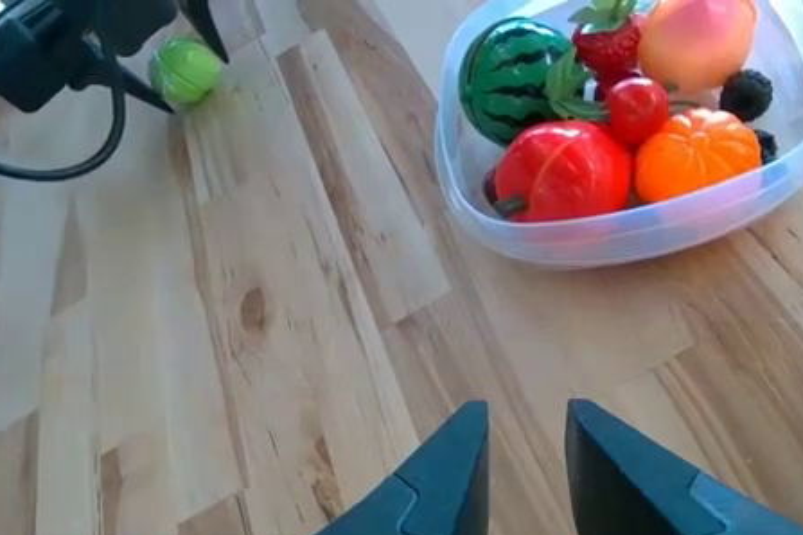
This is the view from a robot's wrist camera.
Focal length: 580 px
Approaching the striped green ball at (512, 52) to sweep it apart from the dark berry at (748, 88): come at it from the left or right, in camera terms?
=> right
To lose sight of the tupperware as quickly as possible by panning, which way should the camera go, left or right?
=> left
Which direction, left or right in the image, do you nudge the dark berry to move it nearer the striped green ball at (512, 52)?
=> left
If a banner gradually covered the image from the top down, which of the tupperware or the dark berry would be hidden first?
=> the dark berry
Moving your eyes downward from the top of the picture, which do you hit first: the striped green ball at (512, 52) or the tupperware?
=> the striped green ball
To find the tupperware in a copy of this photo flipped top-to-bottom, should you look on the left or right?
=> right
